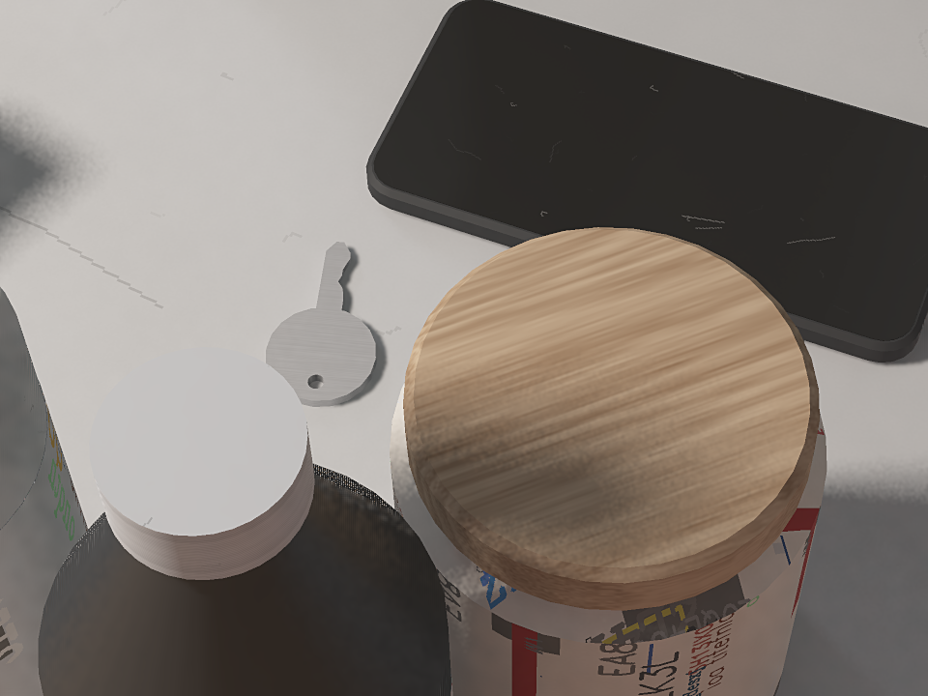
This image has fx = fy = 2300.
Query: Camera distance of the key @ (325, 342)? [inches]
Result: 22.1 inches
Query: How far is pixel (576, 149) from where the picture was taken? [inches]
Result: 23.0 inches
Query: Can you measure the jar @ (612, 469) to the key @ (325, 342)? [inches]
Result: 6.2 inches
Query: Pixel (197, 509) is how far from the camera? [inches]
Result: 12.2 inches
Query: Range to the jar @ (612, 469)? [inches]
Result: 16.4 inches
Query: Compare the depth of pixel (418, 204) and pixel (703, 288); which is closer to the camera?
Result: pixel (703, 288)
